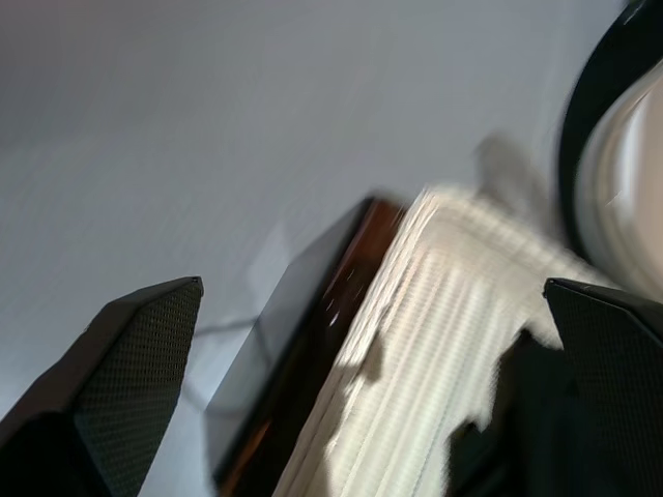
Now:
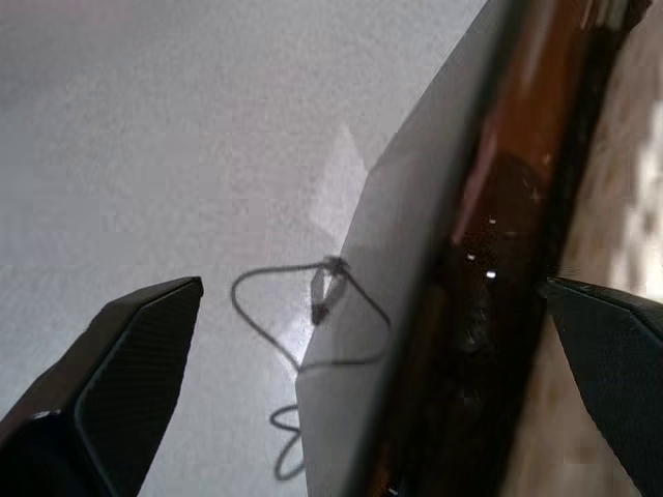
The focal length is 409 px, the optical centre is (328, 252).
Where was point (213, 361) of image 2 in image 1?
hidden
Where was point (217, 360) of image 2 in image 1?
hidden
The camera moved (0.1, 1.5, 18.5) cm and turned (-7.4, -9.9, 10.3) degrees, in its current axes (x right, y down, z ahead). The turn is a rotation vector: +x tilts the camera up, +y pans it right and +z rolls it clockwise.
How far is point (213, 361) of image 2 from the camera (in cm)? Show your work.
In image 1: hidden, so can't triangulate
Estimated depth ~ 46.7 cm
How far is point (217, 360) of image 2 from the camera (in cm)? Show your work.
In image 1: hidden, so can't triangulate
Estimated depth ~ 46.7 cm
